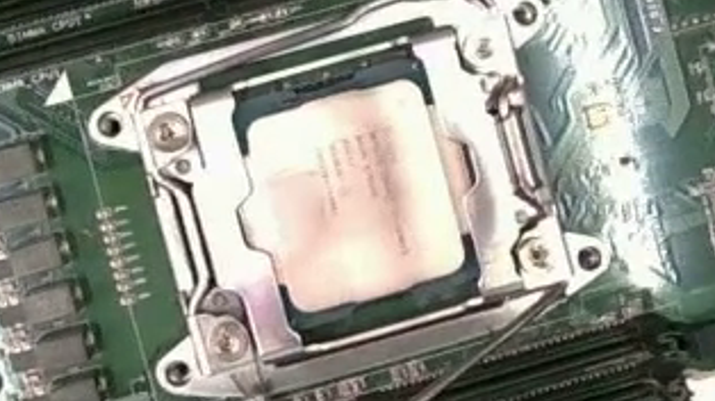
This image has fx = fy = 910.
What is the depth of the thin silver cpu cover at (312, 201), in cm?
19.6
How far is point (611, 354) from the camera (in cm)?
19.7
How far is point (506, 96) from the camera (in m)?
0.195
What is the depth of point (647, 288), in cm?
20.2
